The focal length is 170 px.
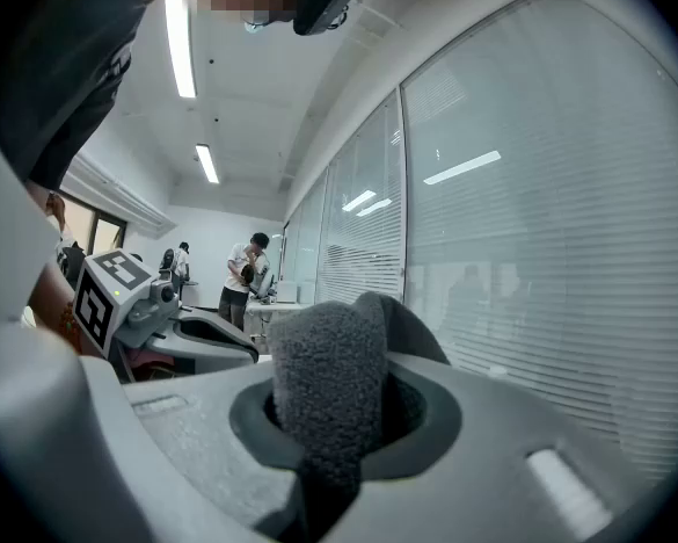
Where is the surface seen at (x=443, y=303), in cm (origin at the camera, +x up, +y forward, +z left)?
(-11.8, 57.3, -37.7)

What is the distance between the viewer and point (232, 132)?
219.1 centimetres

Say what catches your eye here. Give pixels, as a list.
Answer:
- cloth (325, 378)

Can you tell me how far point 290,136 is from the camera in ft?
8.039

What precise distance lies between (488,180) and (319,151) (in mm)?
2414

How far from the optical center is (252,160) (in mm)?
2957

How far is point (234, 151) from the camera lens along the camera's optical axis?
8.634 ft

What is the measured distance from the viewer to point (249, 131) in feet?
7.362

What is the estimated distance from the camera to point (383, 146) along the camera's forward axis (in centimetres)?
101.0

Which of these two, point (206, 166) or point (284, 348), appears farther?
point (206, 166)

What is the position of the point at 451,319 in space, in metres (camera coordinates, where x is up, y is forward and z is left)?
(-0.171, 0.539, -0.391)

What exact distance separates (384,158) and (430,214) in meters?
0.610

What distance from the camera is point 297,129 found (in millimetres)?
2318

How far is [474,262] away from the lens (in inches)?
18.84

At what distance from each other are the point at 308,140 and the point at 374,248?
2.816m

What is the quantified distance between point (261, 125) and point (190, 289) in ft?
11.648

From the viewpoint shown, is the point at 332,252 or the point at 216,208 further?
the point at 216,208
